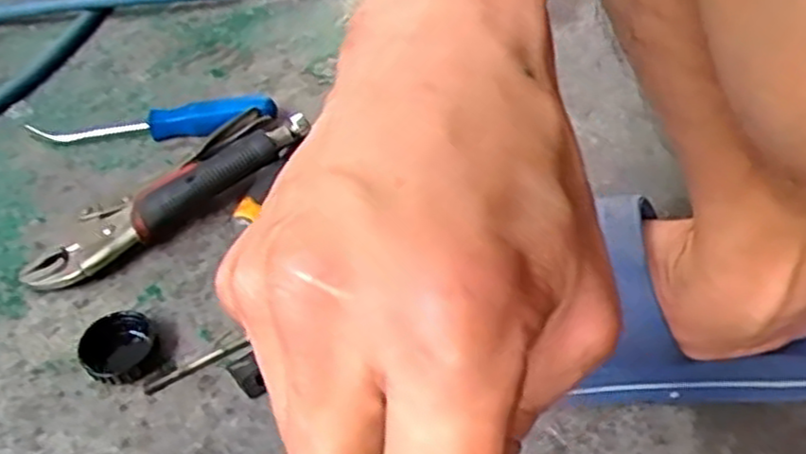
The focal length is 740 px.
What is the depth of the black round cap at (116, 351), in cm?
45.1
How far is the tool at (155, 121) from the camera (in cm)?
59.2
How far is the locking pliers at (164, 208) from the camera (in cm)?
52.6
